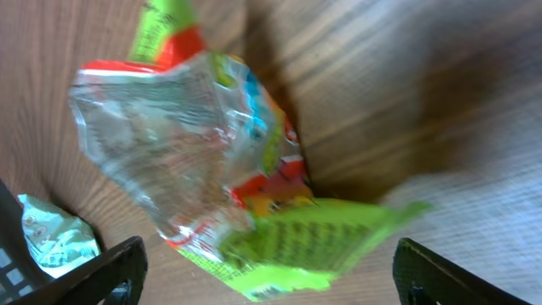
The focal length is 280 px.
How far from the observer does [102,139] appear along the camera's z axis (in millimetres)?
89

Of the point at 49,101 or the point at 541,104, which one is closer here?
the point at 541,104

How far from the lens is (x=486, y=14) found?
0.087 meters

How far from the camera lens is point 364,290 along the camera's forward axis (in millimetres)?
153

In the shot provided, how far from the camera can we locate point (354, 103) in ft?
0.385

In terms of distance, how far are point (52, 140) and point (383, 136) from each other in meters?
0.318

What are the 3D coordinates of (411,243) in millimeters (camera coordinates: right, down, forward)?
(44, 28, 86)

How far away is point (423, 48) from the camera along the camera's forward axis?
0.322 ft

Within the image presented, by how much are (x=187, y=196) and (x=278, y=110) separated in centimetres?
5.3

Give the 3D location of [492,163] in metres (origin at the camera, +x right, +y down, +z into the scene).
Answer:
(0.081, 0.004, 0.101)

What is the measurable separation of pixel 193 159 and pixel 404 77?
0.274 ft

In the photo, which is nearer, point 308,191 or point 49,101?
point 308,191

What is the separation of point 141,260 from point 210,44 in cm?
10.5

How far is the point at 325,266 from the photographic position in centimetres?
10.0

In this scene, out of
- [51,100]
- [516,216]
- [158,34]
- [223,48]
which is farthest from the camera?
[51,100]

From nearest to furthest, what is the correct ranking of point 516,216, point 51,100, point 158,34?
1. point 158,34
2. point 516,216
3. point 51,100

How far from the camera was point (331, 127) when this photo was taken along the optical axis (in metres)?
0.126

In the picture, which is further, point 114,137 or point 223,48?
point 223,48

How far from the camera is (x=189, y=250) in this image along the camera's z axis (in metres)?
0.093

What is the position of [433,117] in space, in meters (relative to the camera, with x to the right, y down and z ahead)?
(0.062, -0.013, 0.105)

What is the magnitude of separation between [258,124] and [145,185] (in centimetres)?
4.5

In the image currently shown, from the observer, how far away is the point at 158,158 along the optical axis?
92 millimetres
